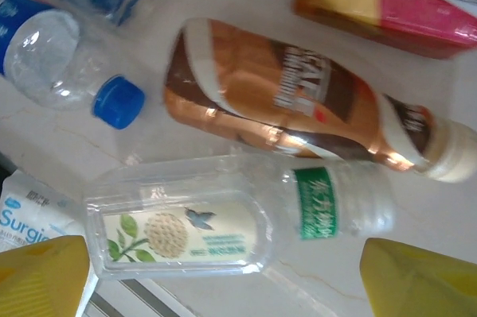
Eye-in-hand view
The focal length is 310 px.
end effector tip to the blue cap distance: 12.3 centimeters
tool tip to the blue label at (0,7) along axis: 11.8 centimeters
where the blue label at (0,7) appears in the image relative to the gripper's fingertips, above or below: above
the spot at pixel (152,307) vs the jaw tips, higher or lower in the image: lower
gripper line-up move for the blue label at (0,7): 12.6 centimeters to the left and 6.1 centimeters up
